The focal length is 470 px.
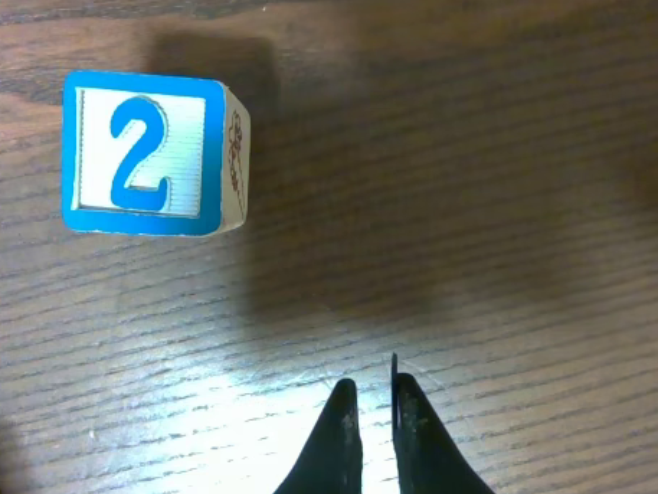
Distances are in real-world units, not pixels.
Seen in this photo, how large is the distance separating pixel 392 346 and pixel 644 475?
0.085 meters

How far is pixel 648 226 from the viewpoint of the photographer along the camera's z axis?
12.2 centimetres

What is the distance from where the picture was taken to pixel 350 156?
0.120m

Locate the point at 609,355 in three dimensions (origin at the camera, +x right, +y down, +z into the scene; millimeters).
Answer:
(79, 30, 125)

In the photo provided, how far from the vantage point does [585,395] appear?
126 mm

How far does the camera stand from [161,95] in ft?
0.293

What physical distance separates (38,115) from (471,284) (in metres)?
0.117

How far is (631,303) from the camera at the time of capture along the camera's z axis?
123mm

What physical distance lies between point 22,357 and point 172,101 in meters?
0.081

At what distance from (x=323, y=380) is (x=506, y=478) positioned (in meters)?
0.059

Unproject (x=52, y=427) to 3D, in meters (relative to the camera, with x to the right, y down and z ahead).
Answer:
(-0.071, 0.046, 0.125)

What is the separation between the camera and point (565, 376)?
0.410 ft

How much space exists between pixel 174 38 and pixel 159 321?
0.071 m

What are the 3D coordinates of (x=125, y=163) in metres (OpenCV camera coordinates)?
(-0.038, -0.016, 0.091)

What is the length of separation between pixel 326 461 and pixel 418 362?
0.219 feet

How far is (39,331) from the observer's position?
123mm

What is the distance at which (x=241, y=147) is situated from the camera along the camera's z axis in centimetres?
10.6

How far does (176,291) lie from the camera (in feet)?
0.402
